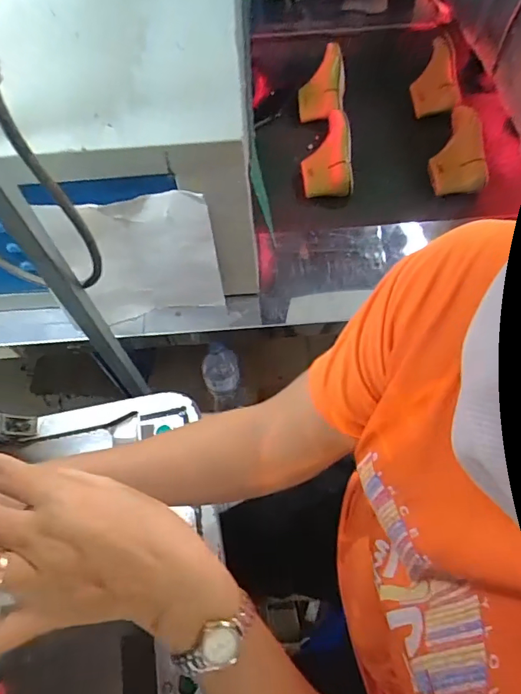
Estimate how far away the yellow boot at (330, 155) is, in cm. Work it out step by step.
Opposite edges: (333, 109), (338, 197)
Actual size ≈ 20.4 cm
Size in pixels = sqrt((338 - 333)^2 + (197 - 109)^2) = 88 px
Focal length ≈ 460 px
Depth = focal length * actual size / size in pixels = 460 * 20.4 / 88 = 106.6 cm
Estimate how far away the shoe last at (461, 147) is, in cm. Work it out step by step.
Opposite edges: (458, 105), (457, 193)
Actual size ≈ 20.3 cm
Size in pixels = sqrt((458 - 457)^2 + (193 - 105)^2) = 88 px
Depth = focal length * actual size / size in pixels = 460 * 20.3 / 88 = 106.1 cm
